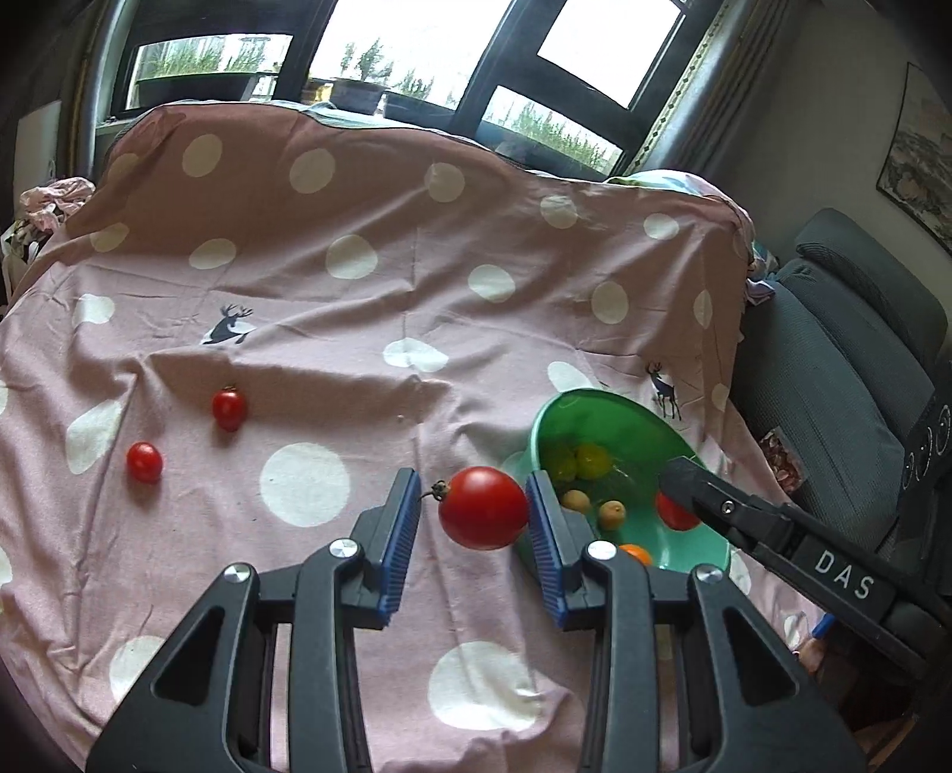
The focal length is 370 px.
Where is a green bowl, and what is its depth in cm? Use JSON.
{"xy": [601, 411], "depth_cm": 33.1}
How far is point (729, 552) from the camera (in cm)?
22.5
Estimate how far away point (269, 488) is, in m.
0.221
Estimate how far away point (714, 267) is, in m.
0.533
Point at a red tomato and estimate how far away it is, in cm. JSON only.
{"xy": [484, 507], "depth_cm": 10.4}
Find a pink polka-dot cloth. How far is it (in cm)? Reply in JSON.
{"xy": [369, 310], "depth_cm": 38.1}
